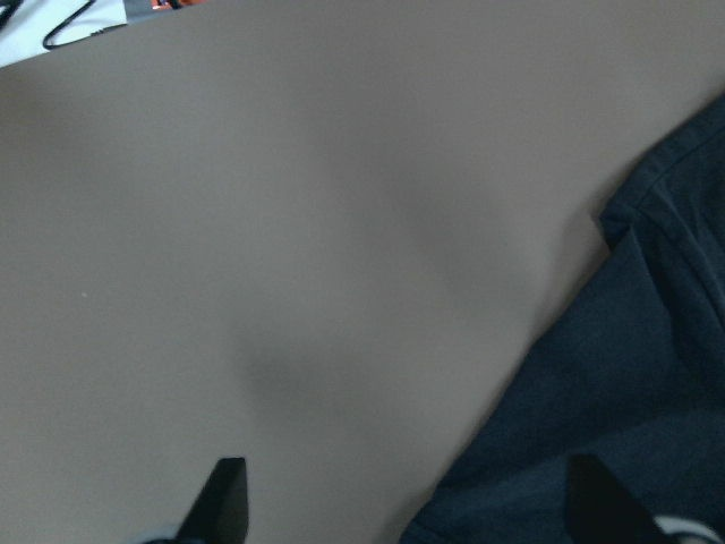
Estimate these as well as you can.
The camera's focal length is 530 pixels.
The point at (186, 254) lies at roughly 29.9 cm from the camera.
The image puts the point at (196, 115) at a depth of 32.5 cm.
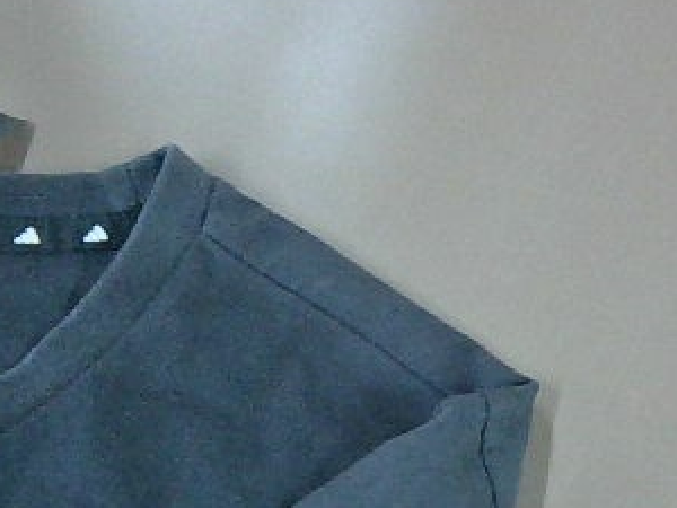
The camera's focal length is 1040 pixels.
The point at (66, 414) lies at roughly 27.4 cm from the camera.
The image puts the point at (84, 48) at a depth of 33.8 cm.
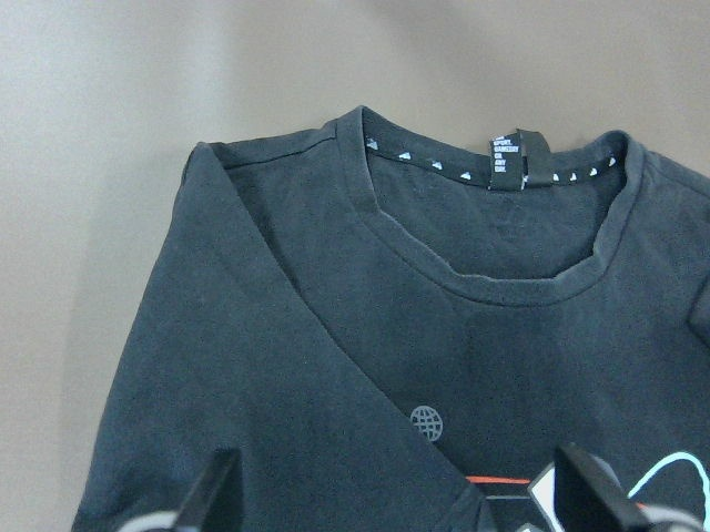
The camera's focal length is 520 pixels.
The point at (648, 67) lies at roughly 40.3 cm from the camera.
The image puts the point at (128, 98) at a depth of 28.5 cm.
